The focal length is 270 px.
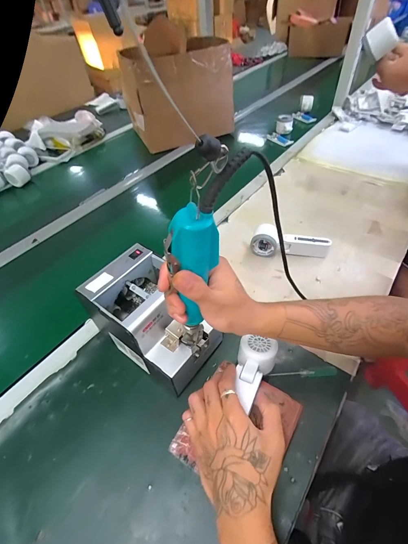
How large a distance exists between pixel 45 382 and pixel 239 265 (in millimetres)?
420

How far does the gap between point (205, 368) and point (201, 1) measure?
156.4cm

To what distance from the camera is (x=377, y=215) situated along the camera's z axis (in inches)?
27.21

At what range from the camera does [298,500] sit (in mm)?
327

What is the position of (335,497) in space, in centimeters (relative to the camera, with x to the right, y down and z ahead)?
(21.5, 36.7, 42.4)

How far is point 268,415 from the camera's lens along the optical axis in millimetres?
321

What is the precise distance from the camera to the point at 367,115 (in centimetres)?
109.0

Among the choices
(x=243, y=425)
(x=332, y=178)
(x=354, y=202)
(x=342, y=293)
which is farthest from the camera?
(x=332, y=178)

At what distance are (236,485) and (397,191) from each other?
0.84 meters

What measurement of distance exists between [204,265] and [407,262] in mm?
743

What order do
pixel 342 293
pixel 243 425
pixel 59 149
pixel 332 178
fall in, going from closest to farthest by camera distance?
pixel 243 425 < pixel 342 293 < pixel 332 178 < pixel 59 149

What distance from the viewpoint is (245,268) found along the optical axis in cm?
59.4

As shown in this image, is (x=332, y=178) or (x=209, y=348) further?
(x=332, y=178)

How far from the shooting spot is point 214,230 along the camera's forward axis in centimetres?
24.6

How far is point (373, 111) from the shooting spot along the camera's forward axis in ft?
3.54

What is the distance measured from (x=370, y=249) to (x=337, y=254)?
86 mm

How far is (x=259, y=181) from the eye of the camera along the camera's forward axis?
85.2 centimetres

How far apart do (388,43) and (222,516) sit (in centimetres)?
88.0

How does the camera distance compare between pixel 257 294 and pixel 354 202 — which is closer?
pixel 257 294

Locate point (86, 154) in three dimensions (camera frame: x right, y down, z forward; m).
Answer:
(-0.470, -0.470, 1.123)

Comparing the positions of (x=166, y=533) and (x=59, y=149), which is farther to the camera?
(x=59, y=149)

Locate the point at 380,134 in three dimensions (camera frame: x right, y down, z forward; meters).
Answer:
(0.659, -0.511, 1.011)

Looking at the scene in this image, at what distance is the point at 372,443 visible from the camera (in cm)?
48.7
